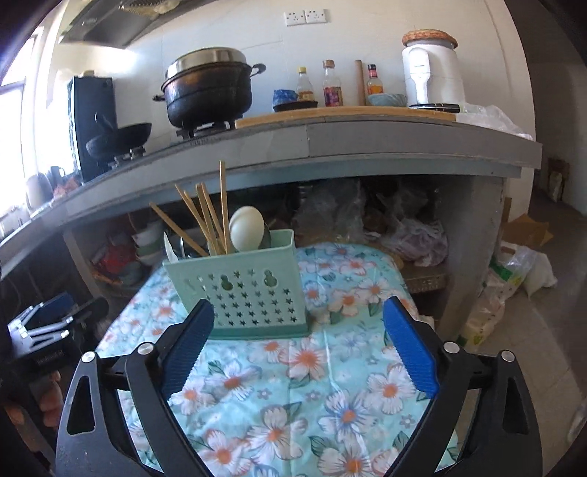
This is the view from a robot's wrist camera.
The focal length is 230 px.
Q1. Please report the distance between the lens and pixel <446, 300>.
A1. About 56.2 cm.

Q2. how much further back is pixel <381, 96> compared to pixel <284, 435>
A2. About 32.8 cm.

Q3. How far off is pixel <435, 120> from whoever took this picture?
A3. About 30.3 cm.

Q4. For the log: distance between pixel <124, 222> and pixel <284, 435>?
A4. About 111.4 cm.

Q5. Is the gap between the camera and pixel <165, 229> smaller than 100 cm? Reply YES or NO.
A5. YES.

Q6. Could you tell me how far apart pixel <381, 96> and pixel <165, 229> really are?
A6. About 89.7 cm.

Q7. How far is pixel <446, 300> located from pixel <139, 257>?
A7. About 111.8 cm.

